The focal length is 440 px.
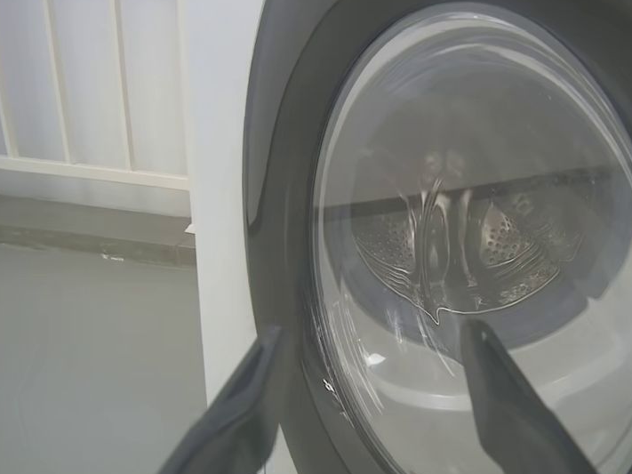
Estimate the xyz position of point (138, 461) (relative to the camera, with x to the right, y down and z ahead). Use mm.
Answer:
(-267, 341, 691)

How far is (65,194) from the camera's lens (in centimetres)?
155.2

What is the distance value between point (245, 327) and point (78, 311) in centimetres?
76.8

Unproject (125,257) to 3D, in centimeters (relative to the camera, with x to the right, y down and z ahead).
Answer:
(-55.1, 6.4, 137.9)

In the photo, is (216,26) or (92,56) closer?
(216,26)

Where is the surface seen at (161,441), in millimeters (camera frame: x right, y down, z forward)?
(-244, 326, 725)

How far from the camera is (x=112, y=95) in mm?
1318

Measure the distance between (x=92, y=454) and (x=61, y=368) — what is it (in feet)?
0.850

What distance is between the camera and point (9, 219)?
1.462 meters

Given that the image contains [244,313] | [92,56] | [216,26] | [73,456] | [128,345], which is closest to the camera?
[216,26]

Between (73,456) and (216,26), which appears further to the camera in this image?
(73,456)

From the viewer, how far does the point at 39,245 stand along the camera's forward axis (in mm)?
1419

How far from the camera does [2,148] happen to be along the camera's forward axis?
1.460 metres

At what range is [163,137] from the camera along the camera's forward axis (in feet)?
4.391

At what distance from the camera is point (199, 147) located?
0.434 m

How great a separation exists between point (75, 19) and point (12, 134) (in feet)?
1.342

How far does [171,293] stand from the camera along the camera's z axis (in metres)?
1.187

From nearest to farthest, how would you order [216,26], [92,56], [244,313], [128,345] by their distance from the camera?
[216,26] → [244,313] → [128,345] → [92,56]

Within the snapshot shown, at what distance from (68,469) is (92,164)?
961mm

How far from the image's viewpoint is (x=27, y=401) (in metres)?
0.813

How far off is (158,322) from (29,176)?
839mm

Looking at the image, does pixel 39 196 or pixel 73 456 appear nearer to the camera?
pixel 73 456

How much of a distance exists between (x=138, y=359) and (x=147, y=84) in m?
0.755
